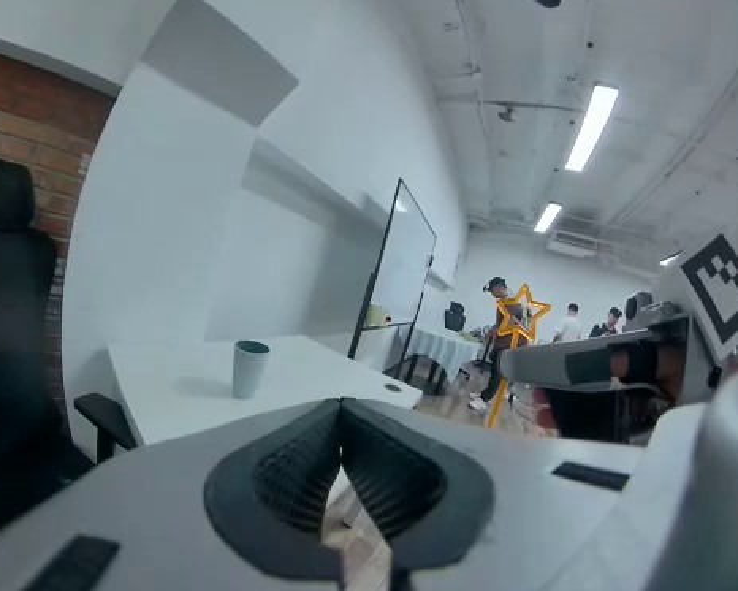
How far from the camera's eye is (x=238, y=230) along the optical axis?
84.4cm

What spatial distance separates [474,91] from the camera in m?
1.745

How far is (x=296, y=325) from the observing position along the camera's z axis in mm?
1302

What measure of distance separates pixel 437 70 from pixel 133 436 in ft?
9.204

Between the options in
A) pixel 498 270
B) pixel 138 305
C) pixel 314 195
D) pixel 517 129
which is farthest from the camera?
pixel 498 270

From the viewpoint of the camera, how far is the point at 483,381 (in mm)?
3784

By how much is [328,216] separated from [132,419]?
1.245 m

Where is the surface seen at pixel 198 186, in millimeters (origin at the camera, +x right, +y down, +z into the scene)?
(-461, -302, 516)

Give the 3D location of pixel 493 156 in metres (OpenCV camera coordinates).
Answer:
(1.748, -1.862, 2.845)

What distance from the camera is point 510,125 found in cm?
218.2

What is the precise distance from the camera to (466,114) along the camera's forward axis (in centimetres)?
213.6

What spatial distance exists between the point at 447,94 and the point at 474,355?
270.2cm

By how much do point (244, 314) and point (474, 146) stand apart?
3.228m

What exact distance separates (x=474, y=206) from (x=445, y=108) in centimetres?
250.6

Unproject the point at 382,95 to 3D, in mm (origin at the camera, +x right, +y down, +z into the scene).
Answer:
(120, -1218, 1203)

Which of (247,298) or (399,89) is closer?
(247,298)

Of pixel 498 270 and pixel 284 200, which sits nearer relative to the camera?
pixel 284 200

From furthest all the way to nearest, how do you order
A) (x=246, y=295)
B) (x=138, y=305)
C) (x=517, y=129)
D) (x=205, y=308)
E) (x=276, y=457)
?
(x=517, y=129), (x=246, y=295), (x=205, y=308), (x=138, y=305), (x=276, y=457)

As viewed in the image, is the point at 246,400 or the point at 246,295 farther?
the point at 246,295

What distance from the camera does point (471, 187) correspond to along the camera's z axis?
145.82 inches

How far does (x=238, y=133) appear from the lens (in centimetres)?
56.2

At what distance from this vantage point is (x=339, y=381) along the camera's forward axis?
735 mm

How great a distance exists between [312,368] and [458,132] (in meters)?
3.051
